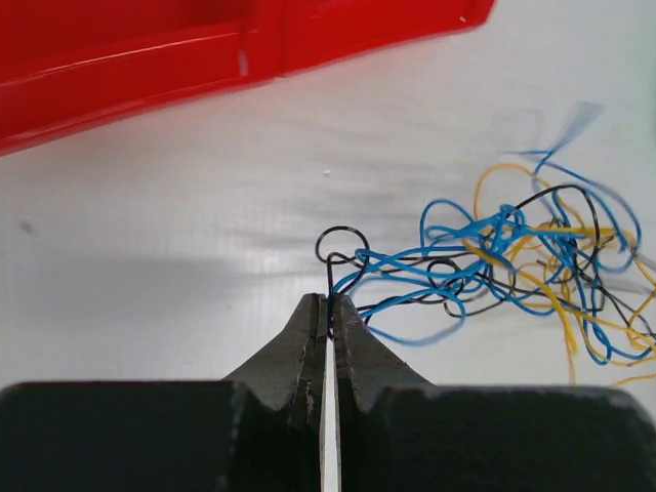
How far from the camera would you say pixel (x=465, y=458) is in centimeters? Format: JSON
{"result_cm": 2.9}
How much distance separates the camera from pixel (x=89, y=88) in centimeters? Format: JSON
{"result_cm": 15.2}
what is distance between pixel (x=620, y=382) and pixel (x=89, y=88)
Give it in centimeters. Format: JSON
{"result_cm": 38.5}
